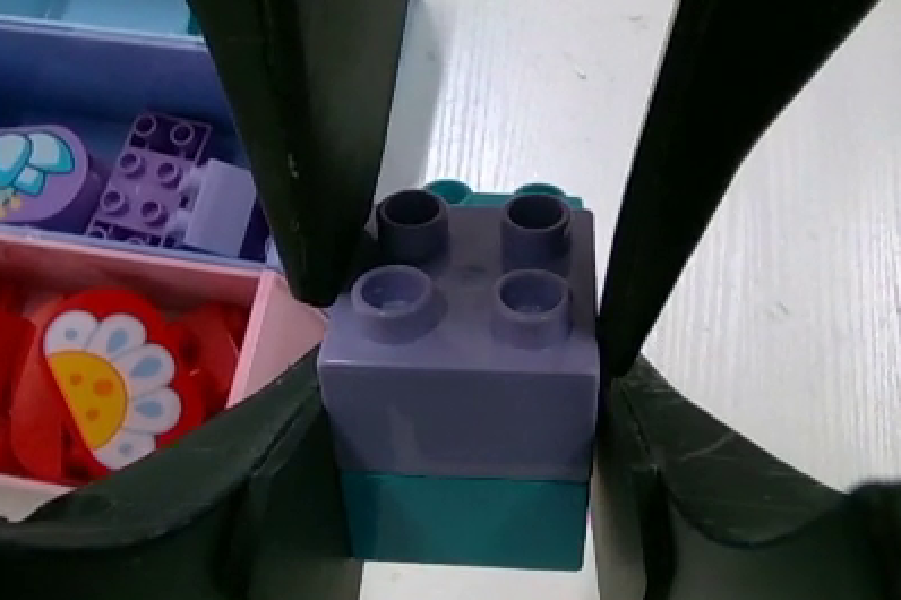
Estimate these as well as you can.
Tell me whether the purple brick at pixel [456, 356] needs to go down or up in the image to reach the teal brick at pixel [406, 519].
down
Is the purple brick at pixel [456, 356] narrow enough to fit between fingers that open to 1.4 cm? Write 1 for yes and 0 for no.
0
